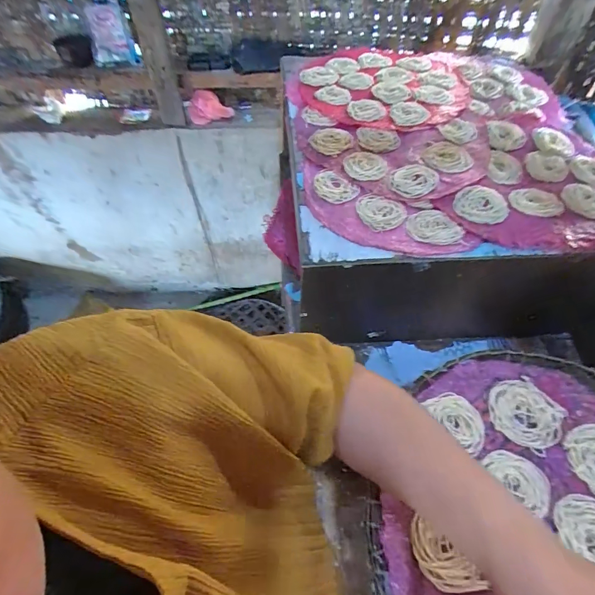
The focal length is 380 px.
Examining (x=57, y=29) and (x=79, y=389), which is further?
(x=57, y=29)

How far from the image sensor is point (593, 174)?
611 millimetres

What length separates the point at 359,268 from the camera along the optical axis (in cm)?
52.6

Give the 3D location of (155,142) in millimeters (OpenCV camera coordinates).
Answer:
(-408, -444, 1081)

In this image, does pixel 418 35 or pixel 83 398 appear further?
pixel 418 35

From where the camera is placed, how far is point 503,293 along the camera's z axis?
1.904 feet

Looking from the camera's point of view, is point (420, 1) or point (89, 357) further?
point (420, 1)

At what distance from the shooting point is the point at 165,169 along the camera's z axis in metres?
1.157

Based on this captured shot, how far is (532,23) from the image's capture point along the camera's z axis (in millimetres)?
977

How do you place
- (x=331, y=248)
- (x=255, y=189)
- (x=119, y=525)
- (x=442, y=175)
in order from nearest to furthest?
(x=119, y=525) → (x=331, y=248) → (x=442, y=175) → (x=255, y=189)

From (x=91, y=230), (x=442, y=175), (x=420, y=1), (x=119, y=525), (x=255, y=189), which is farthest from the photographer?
(x=91, y=230)

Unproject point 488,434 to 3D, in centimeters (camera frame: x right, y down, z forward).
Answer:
(21.1, 15.1, 41.6)

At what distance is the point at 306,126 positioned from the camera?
2.251 ft

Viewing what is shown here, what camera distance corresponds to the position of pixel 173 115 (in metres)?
1.029

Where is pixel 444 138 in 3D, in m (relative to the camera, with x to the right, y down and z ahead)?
(0.253, -0.274, 0.650)

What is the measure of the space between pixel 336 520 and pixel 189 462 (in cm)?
43.4

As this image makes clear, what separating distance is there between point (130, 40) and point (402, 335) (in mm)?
989

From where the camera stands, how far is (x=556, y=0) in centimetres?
90.8

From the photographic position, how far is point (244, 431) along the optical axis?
22.9cm

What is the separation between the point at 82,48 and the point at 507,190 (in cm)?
107.4

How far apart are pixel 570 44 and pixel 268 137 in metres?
0.793

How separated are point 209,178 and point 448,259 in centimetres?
89.1

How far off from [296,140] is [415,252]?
11.82 inches
